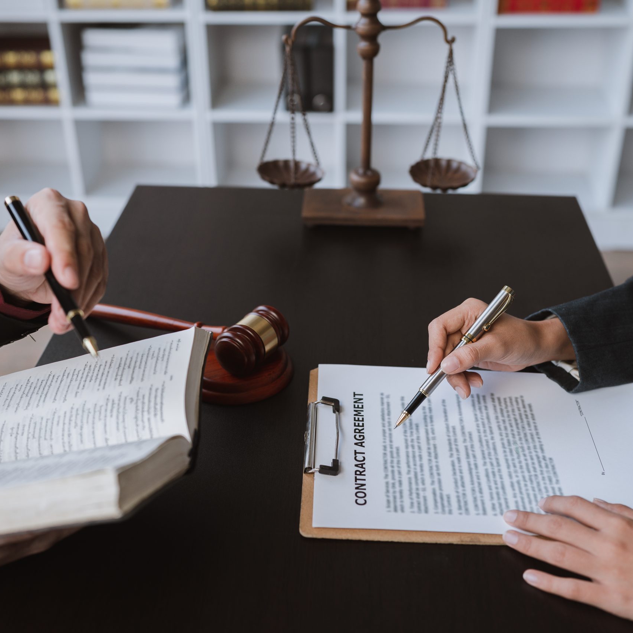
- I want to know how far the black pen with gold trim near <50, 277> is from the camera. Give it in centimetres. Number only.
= 82
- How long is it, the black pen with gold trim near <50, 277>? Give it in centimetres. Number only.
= 15
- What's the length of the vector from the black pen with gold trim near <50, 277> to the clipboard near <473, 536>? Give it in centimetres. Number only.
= 39
